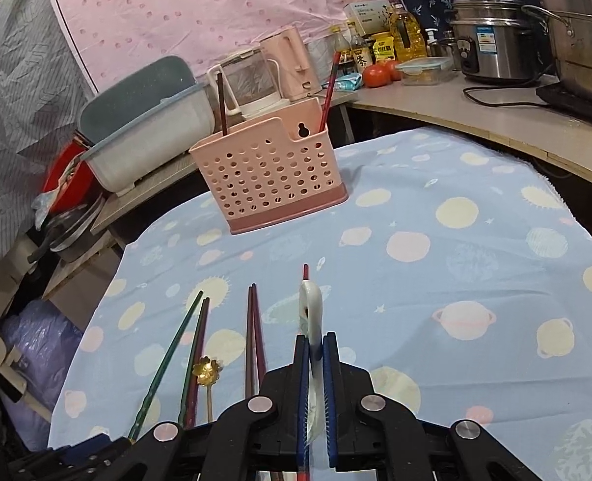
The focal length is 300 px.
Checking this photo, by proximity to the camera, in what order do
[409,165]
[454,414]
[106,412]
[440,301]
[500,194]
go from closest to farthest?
1. [454,414]
2. [440,301]
3. [106,412]
4. [500,194]
5. [409,165]

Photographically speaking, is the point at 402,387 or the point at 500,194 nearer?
the point at 402,387

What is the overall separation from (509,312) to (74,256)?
107.7 centimetres

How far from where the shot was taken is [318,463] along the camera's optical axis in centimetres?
16.4

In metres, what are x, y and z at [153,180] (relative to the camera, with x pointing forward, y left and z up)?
(0.756, 0.388, 0.168)

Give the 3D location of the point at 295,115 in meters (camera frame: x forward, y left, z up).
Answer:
(0.413, 0.002, 0.180)

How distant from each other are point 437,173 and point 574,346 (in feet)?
1.018

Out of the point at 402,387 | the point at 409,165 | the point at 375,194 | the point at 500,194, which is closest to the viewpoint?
the point at 402,387

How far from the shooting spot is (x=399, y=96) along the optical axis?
707 millimetres

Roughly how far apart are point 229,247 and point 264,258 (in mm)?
77

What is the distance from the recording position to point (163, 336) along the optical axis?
32.8cm

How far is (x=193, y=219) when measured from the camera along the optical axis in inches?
22.52

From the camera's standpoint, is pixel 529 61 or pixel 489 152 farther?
pixel 529 61

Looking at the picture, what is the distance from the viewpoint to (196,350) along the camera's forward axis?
0.940 ft

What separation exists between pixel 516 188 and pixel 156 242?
0.613 m

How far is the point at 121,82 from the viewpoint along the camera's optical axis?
733 mm

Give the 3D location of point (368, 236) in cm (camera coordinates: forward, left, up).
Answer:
(34.2, -8.2, 0.5)

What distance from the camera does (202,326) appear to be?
31.6 centimetres

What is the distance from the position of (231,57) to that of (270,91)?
16.8 centimetres

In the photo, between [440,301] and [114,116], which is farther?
[114,116]

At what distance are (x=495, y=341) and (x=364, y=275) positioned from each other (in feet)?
0.469

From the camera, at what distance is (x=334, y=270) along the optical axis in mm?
317

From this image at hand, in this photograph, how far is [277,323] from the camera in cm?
28.6
